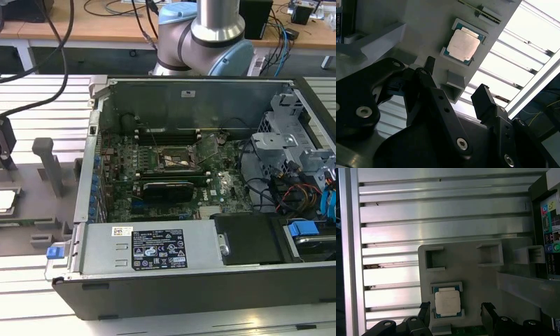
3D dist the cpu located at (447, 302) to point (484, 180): 23.9 cm
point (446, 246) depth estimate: 25.6 cm
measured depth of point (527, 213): 27.0 cm
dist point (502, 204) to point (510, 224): 4.2 cm
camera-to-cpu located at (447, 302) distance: 23.7 cm
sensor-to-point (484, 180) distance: 26.9 cm
